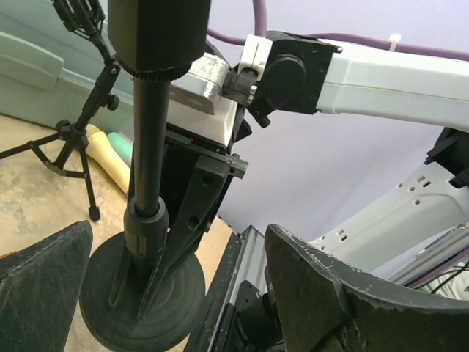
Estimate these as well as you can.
1. Would the cream microphone seen at (99, 150) need a longer hook than the tripod seen at (82, 21) to pull it in to the camera?
Yes.
2. If the cream microphone seen at (99, 150) were put where the tripod seen at (82, 21) is and the tripod seen at (82, 21) where the cream microphone seen at (99, 150) is, would the tripod seen at (82, 21) be moving away from the camera?
Yes.
